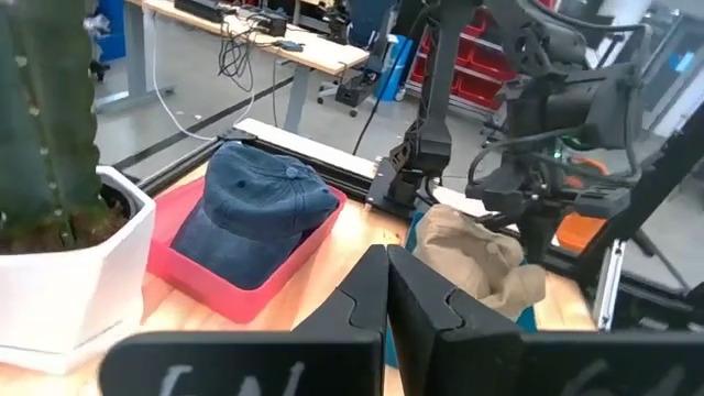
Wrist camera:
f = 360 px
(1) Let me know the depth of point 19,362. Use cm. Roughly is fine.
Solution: It's 31 cm away.
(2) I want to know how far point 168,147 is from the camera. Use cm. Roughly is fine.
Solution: Its depth is about 231 cm.
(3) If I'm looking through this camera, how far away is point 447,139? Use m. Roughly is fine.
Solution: I'd estimate 0.61 m.
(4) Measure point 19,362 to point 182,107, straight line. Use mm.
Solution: 2887 mm or so.
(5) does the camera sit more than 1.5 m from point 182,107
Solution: yes
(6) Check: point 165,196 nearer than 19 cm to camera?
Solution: no
